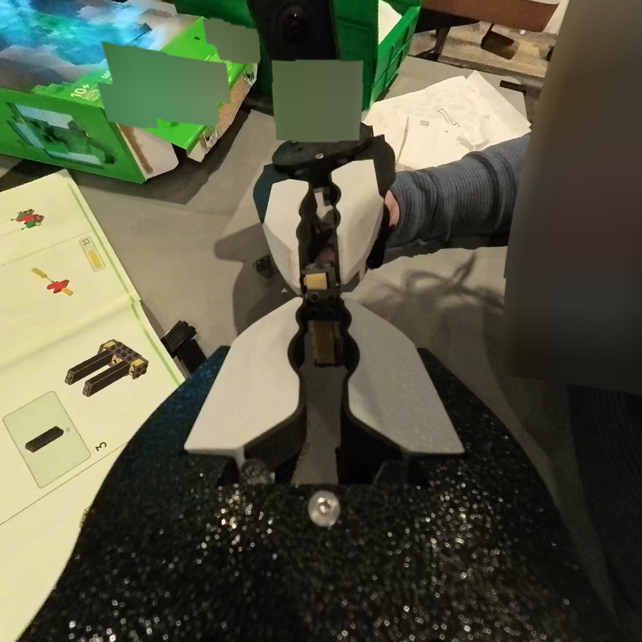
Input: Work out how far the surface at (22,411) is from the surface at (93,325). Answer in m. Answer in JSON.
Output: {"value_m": 0.069}
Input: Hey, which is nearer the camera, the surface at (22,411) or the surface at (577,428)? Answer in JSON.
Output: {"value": "surface at (22,411)"}
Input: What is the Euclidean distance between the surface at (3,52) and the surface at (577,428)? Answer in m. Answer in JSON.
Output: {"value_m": 0.620}
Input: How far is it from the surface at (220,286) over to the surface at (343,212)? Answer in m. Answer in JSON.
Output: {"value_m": 0.158}
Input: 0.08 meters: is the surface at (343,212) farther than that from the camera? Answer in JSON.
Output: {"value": true}
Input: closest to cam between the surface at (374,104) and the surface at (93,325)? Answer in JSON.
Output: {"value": "surface at (93,325)"}
